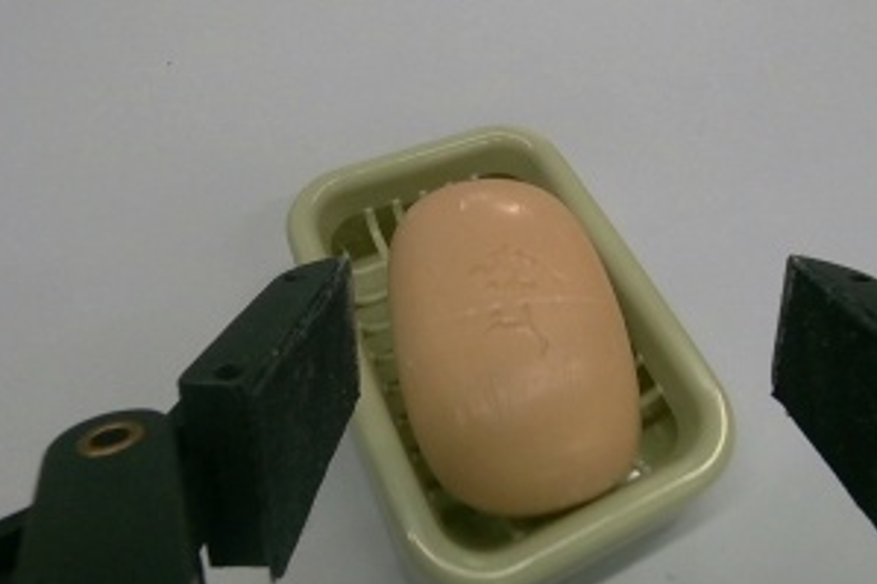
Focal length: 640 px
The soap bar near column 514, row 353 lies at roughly 14.2 centimeters from the camera.
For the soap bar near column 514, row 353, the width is 5.4 centimeters.
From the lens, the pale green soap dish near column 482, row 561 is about 13.0 centimeters away.
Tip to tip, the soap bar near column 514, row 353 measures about 8.4 centimeters.
